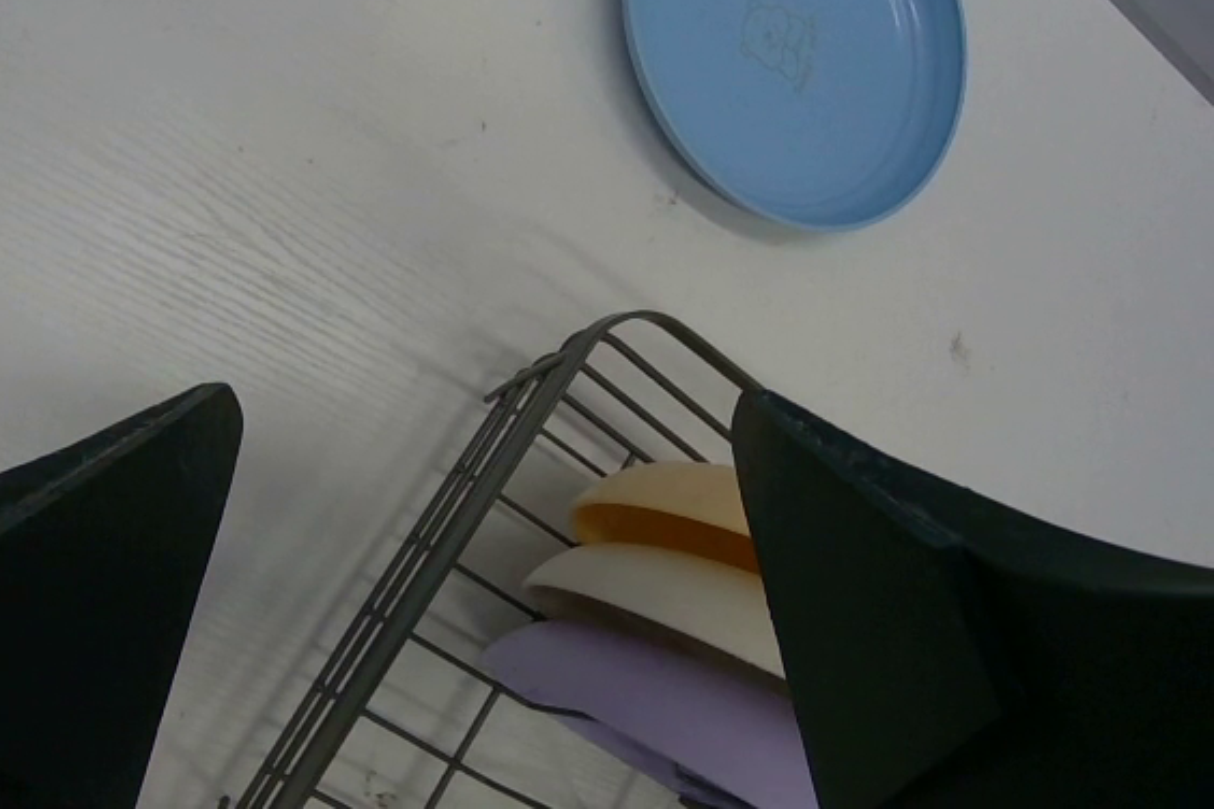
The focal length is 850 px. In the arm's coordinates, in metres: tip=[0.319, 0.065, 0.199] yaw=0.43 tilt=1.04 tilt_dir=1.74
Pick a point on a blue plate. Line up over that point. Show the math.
Blue plate: at (795, 29)
Going straight down, the gripper lands at: (305, 396)
Offset right in the image ≈ 0.229 m
Offset up in the image ≈ 0.181 m
Image right, in the arm's axes = (cos(yaw), sin(yaw)) = (cos(0.43), sin(0.43)) = (0.909, 0.417)
Image up, in the arm's axes = (-sin(yaw), cos(yaw)) = (-0.417, 0.909)
Move = offset right · image right + offset up · image up = 0.229 · (0.909, 0.417) + 0.181 · (-0.417, 0.909) = (0.133, 0.260) m
New position = tip + move = (0.319, 0.065) + (0.133, 0.260) = (0.452, 0.325) m
Length of the move = √(0.133² + 0.260²) = 0.292 m
Already lined up (within 0.02 m)? 0.292 ≥ 0.02, so no
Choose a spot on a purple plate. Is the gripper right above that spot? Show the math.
Purple plate: at (676, 717)
Going straight down, the gripper lands at: (305, 396)
Offset right in the image ≈ 0.068 m
Offset up in the image ≈ -0.079 m
Image right, in the arm's axes = (cos(yaw), sin(yaw)) = (cos(0.43), sin(0.43)) = (0.909, 0.417)
Image up, in the arm's axes = (-sin(yaw), cos(yaw)) = (-0.417, 0.909)
Move = offset right · image right + offset up · image up = 0.068 · (0.909, 0.417) + (-0.079) · (-0.417, 0.909) = (0.095, -0.043) m
New position = tip + move = (0.319, 0.065) + (0.095, -0.043) = (0.414, 0.022) m
Length of the move = √(0.095² + (-0.043)²) = 0.104 m
Lined up (within 0.02 m)? 0.104 ≥ 0.02, so no
